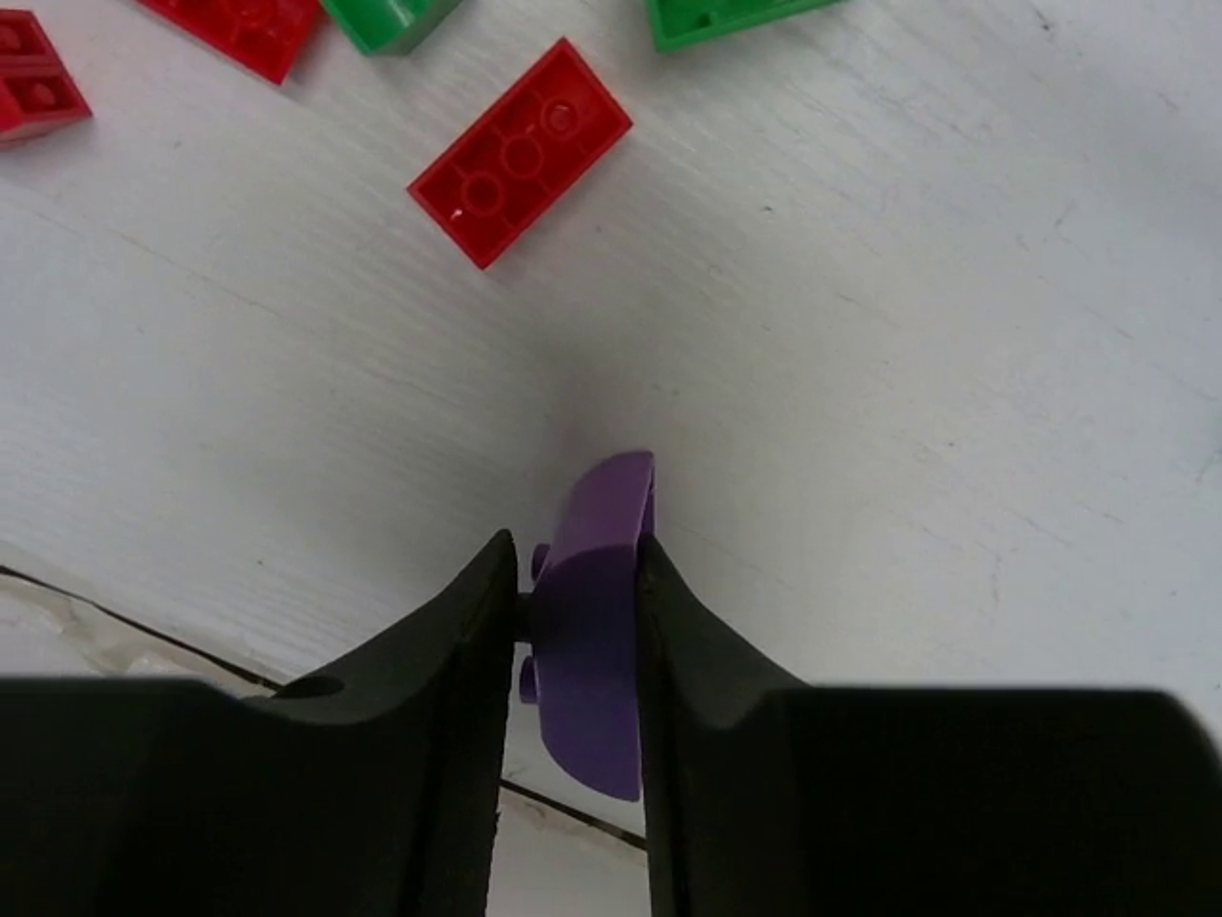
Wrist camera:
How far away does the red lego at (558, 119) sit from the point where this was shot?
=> 10.9 cm
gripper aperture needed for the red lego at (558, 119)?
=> 1.6 cm
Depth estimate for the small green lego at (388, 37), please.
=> 10.3 cm
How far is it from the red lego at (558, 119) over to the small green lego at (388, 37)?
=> 2.5 cm
